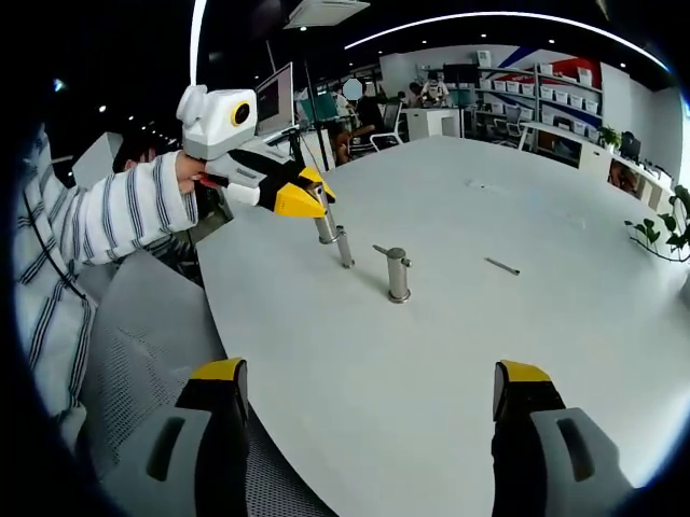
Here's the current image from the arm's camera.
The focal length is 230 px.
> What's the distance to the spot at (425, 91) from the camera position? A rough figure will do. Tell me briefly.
Depth: 3454 millimeters.
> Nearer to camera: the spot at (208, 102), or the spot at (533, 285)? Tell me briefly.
The closer one is the spot at (208, 102).
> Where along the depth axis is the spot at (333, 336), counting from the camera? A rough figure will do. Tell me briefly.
It's about 241 millimeters away.
